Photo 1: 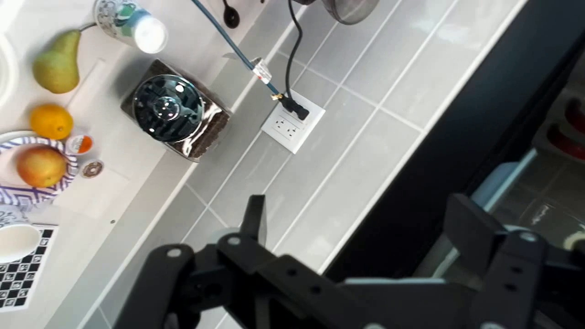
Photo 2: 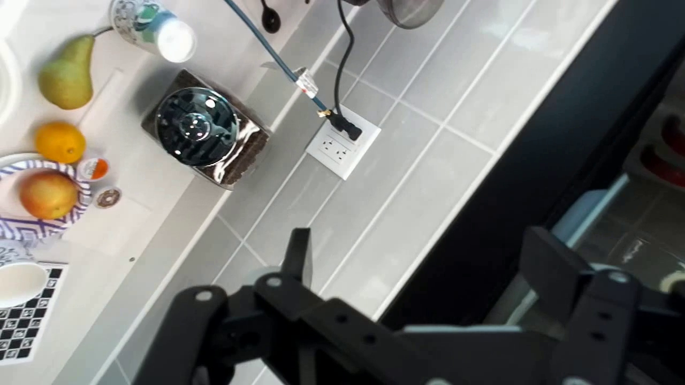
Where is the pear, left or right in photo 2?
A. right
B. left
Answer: B
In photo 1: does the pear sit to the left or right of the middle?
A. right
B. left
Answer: B
